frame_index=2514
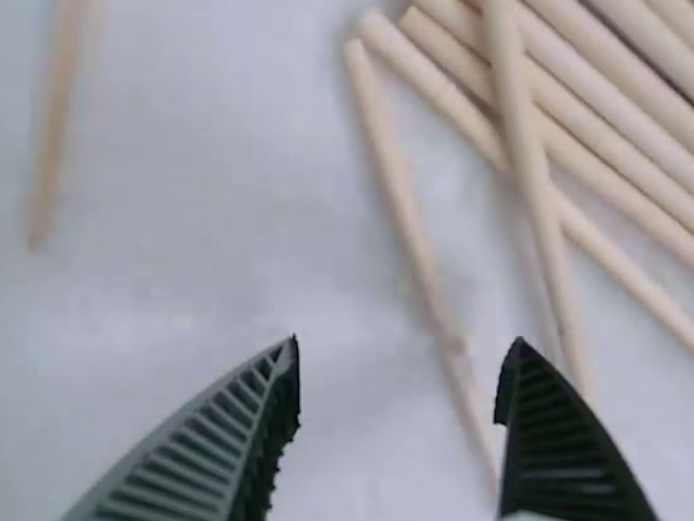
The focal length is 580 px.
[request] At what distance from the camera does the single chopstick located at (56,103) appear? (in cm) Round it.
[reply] About 12 cm.
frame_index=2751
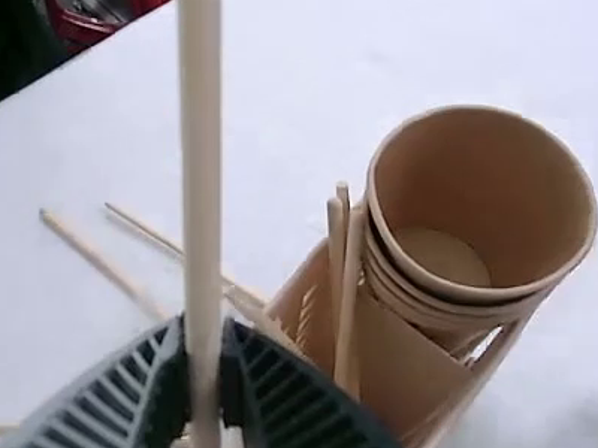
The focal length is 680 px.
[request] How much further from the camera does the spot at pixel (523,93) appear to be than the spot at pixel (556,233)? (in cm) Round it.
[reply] The gap is 23 cm.
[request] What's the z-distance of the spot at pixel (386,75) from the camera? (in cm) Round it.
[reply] 49 cm from the camera.
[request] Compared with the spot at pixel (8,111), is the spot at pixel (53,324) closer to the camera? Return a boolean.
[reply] true
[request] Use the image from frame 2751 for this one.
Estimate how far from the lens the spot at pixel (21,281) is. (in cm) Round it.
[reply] I'd say 41 cm.
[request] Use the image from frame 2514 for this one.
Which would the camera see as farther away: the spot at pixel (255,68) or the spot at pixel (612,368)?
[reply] The spot at pixel (612,368) sits farther back.
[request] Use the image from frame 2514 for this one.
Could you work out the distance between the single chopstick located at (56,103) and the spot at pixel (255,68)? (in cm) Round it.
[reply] It comes to 4 cm.
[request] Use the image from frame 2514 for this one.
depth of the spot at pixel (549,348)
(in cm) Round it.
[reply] Depth: 16 cm.
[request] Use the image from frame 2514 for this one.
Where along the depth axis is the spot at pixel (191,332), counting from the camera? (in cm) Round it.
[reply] Approximately 15 cm.
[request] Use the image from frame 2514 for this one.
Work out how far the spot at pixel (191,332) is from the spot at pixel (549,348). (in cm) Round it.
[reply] Roughly 10 cm.
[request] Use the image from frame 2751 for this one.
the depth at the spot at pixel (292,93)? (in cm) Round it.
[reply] 48 cm or so.
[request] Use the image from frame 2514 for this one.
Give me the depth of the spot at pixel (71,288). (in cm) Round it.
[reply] Around 14 cm.
